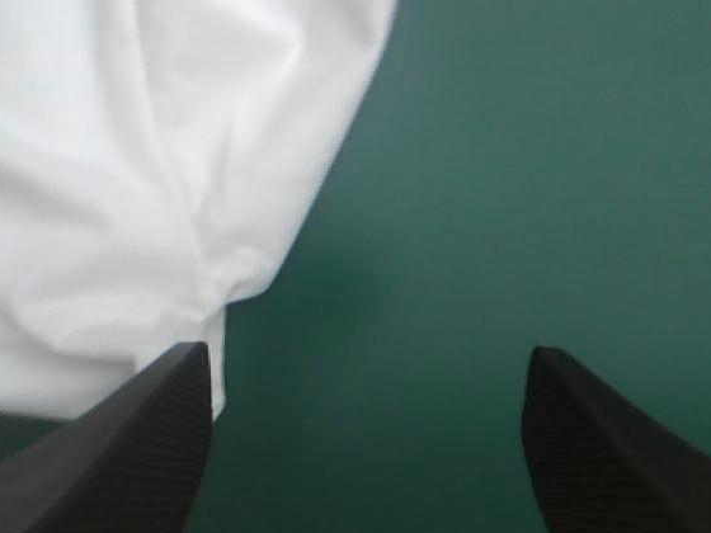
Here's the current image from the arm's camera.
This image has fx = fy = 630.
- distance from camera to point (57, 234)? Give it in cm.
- 22.5 centimetres.
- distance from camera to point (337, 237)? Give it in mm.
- 242 millimetres.
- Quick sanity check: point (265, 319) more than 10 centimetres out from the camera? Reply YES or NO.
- YES.
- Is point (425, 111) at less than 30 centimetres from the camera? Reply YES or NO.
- YES.
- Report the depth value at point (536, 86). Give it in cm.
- 24.3 centimetres.
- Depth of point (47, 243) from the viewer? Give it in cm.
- 22.5 centimetres.
